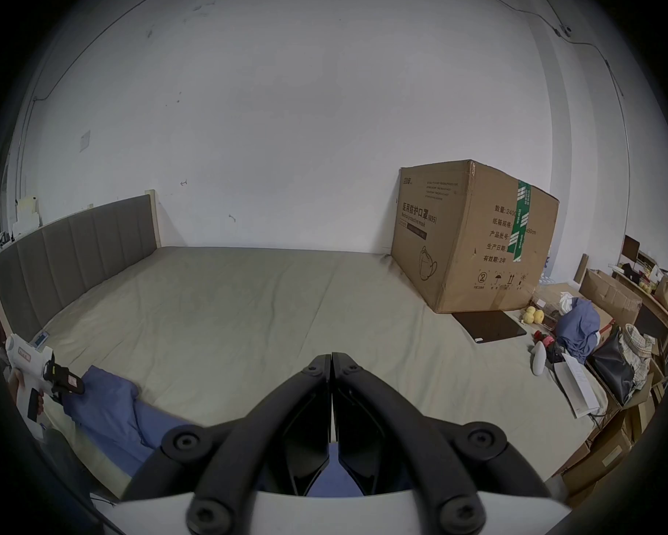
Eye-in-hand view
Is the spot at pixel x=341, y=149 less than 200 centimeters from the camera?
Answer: Yes
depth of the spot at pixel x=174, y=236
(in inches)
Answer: Around 42.2 inches.
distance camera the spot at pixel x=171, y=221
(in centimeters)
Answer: It's roughly 103.4 centimeters from the lens.
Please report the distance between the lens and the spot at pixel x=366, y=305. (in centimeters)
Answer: Approximately 65.7 centimeters.
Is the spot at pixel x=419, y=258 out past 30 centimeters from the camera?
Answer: Yes
